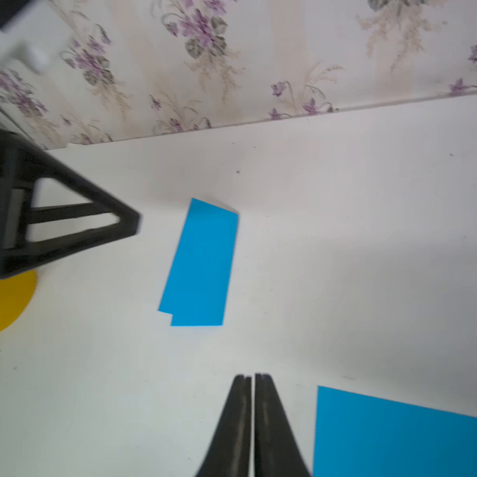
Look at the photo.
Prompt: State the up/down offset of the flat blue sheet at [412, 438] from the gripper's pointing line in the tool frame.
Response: Down by 0.098 meters

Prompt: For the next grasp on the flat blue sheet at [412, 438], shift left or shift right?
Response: Right

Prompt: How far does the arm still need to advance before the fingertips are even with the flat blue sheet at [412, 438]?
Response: 0.039 meters

